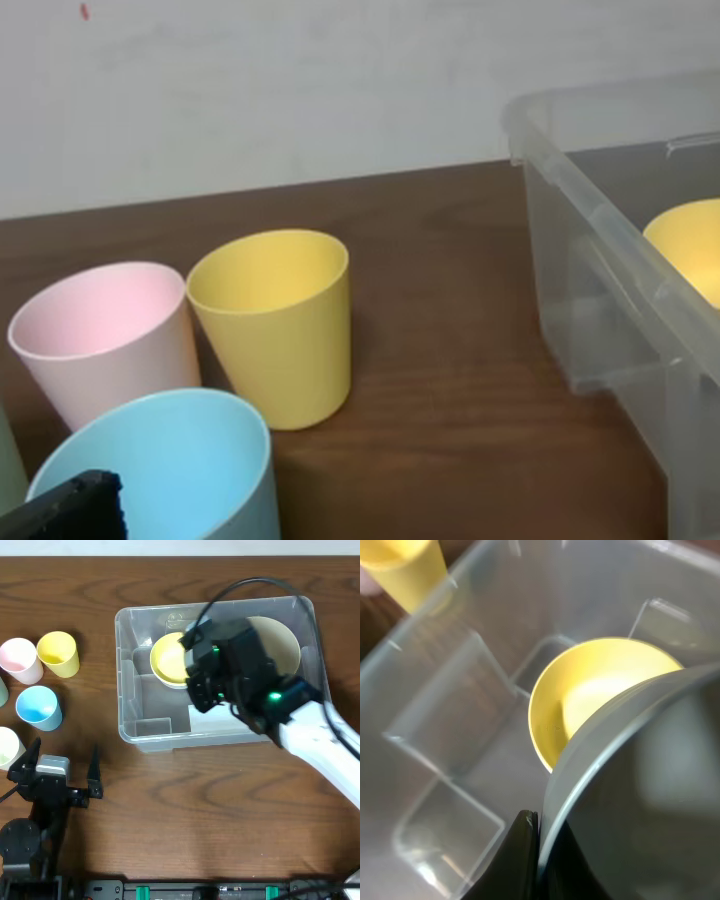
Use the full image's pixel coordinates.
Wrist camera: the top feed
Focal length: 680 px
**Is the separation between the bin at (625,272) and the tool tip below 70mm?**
No.

